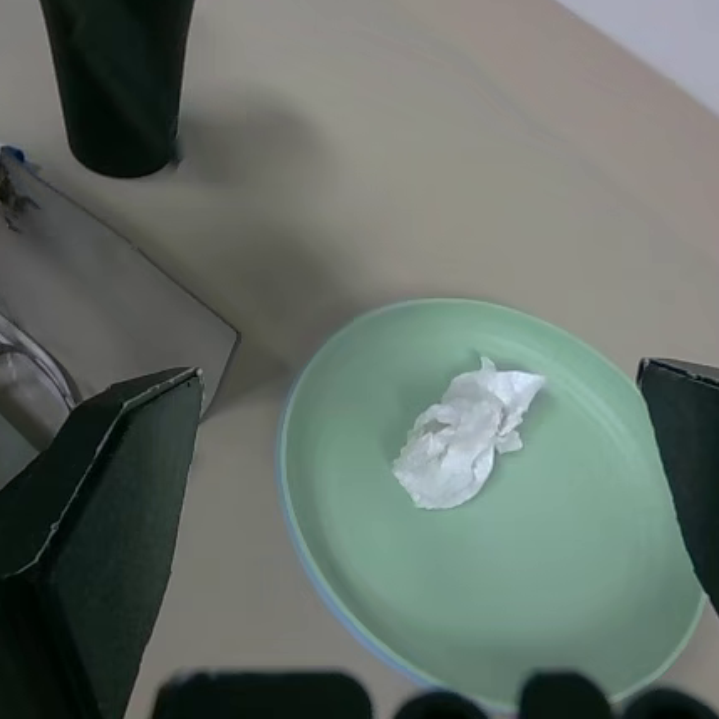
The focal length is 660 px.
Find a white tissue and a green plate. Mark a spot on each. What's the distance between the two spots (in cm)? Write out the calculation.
White tissue: at (444, 463), depth ≈ 29.0 cm
Green plate: at (560, 568), depth ≈ 28.2 cm
Difference in the image plane ≈ 6.5 cm
Depth difference = 29.0 − 28.2 = 0.8 cm
Straight-line distance = √(difference in the image plane² + depth difference²) = √(6.5² + 0.8²) = 6.5 cm
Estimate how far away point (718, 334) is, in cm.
40.9
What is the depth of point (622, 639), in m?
0.263
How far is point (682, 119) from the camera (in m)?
0.553
